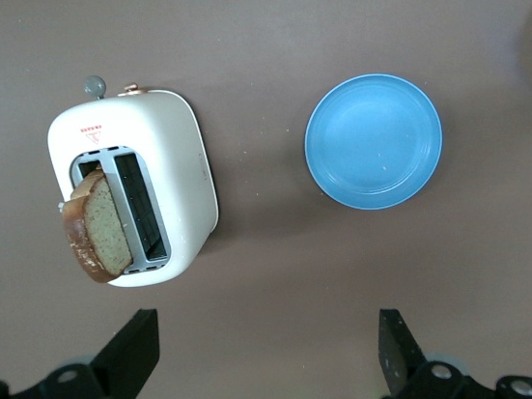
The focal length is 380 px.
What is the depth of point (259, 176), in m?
0.576
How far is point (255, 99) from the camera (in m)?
0.547
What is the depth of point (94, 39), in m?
0.527
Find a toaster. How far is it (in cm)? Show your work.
Location: (139, 134)
Opposite edges: (111, 98), (166, 280)
Span in pixels = sqrt((166 - 111)^2 + (280 - 98)^2) = 190 px
Real span ≈ 21.7 cm
Depth = focal length * real span / span in pixels = 380 * 21.7 / 190 = 43.4 cm
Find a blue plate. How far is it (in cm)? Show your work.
Location: (373, 134)
Opposite edges: (305, 141), (441, 141)
Span in pixels = 441 - 305 = 136 px
Real span ≈ 19.7 cm
Depth = focal length * real span / span in pixels = 380 * 19.7 / 136 = 55.0 cm
